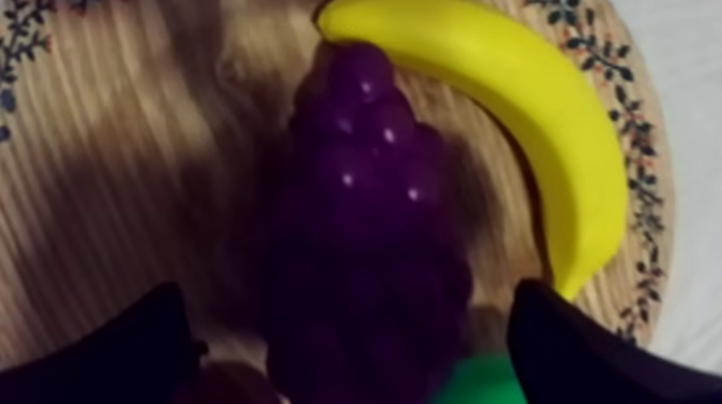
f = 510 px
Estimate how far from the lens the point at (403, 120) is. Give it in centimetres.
Maybe 12.0 cm.
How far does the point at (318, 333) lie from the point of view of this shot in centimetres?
Roughly 11.3 cm from the viewpoint.
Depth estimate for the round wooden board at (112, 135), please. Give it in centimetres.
It's roughly 13.3 cm from the lens.
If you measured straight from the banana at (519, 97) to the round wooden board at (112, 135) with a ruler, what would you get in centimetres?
roughly 11.6 cm
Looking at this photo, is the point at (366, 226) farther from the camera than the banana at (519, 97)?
No
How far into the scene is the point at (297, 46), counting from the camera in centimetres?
It's 14.4 cm away.
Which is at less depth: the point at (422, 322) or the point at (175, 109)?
The point at (422, 322), by the look of it.
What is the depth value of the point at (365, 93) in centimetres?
11.9 cm from the camera.
